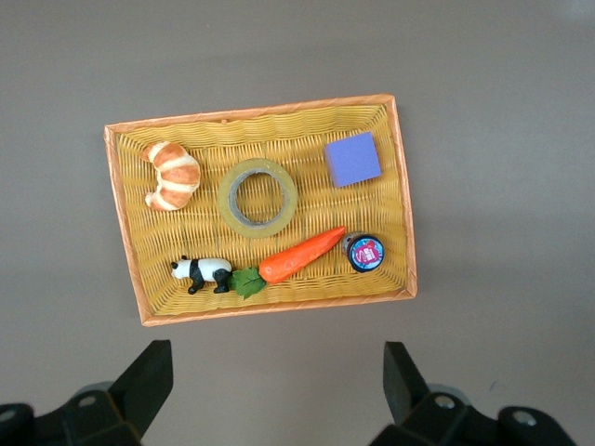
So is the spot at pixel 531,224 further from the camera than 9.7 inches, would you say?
Yes
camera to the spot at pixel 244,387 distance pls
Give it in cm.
It's 58 centimeters away.
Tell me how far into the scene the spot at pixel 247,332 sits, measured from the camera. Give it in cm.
Somewhere near 57 centimeters.
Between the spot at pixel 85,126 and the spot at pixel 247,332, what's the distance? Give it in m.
Around 0.40 meters, point to point.
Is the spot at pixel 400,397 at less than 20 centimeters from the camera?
Yes
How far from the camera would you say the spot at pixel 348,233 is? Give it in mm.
Maybe 548 millimeters.
